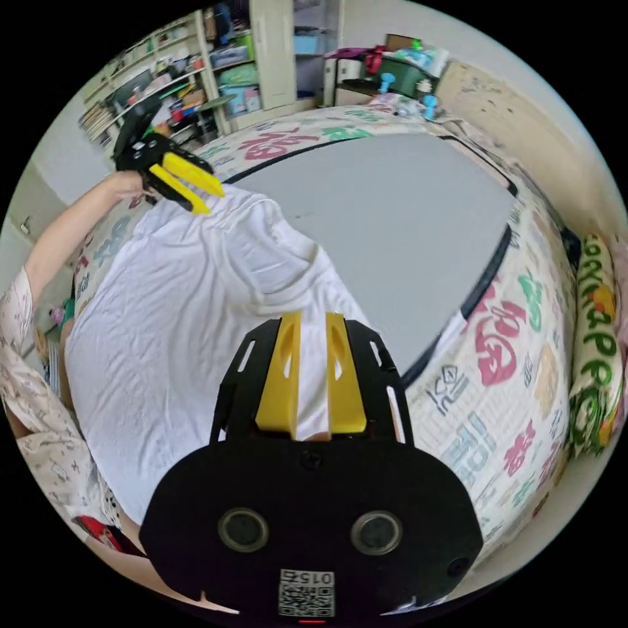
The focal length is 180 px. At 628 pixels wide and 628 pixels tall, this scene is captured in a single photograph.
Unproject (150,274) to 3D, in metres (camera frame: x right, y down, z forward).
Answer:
(-0.323, -0.087, 0.273)

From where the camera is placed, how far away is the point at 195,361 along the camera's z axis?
9.05 inches

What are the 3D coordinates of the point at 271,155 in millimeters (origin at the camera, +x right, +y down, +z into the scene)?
(-113, -455, 387)

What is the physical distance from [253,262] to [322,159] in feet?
1.108

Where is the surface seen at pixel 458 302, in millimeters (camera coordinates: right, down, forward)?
(241, -26, 245)

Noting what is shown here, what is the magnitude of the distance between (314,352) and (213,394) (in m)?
0.151

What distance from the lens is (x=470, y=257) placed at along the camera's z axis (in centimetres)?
26.8

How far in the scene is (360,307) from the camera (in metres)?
0.244

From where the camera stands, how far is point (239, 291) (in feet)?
0.832

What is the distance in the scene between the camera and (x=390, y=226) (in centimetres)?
28.3

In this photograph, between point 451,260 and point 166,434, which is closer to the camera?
point 166,434

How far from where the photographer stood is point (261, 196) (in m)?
0.286

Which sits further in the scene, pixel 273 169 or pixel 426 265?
pixel 273 169

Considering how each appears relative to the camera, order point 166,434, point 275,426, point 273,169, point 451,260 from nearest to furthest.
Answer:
1. point 275,426
2. point 166,434
3. point 451,260
4. point 273,169

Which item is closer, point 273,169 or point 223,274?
point 223,274

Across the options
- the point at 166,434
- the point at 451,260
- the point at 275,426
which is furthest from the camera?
the point at 451,260

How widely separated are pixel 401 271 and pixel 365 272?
60 millimetres

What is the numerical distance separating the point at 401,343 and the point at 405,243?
0.554 feet

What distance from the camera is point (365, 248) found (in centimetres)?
27.0

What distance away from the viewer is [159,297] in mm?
259

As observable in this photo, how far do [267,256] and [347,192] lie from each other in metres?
0.210

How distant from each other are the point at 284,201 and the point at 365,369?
343 mm

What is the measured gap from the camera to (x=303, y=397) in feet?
0.710
